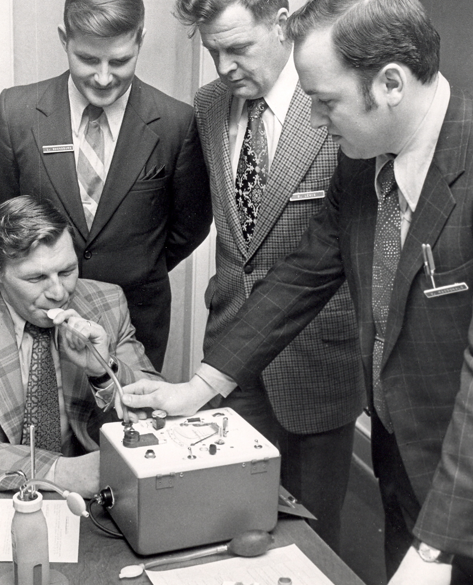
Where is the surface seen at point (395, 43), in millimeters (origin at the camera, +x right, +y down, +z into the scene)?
(277, -435, 1352)

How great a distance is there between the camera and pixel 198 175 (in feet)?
7.57

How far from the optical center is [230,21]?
1.91m

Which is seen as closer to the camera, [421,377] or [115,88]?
[421,377]

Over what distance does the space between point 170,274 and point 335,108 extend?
3.86 feet

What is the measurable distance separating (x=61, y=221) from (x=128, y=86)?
1.41 feet

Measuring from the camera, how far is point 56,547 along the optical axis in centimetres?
152

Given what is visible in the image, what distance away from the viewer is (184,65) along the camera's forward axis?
2285mm

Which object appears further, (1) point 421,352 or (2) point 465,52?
(2) point 465,52

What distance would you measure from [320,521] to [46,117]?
4.92 feet

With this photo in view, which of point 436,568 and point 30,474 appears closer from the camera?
point 436,568

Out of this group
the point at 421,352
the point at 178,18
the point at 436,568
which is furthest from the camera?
the point at 178,18

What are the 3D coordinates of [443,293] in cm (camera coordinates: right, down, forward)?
(38, 0, 142)

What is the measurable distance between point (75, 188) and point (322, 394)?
926 millimetres

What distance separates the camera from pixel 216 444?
61.4 inches

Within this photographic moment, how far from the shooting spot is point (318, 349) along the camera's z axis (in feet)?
7.36

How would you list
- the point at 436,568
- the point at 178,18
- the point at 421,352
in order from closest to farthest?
1. the point at 436,568
2. the point at 421,352
3. the point at 178,18

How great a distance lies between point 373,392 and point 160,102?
1.08 m

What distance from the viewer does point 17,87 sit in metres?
2.07

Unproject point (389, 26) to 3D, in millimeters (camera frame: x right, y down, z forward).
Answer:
(268, -465, 1351)

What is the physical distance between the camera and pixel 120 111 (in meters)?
2.17

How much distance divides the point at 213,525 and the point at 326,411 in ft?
2.73

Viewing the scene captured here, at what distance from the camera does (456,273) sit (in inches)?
55.3
